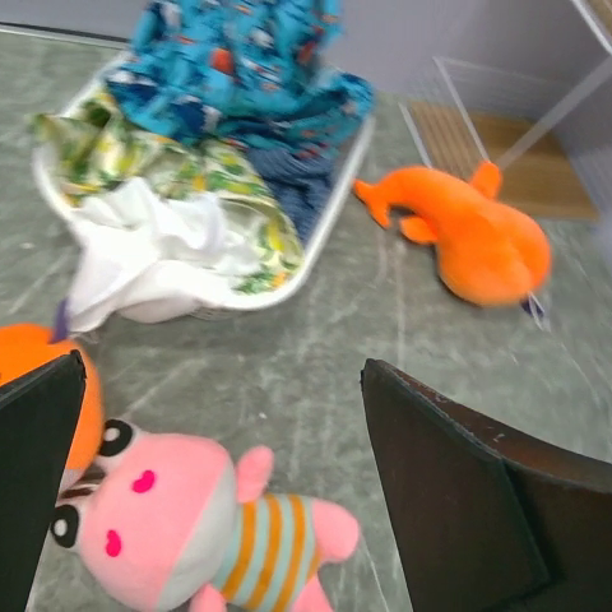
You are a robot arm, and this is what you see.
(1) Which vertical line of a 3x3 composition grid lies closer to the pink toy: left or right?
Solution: left
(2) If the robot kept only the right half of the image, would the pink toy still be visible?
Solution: no
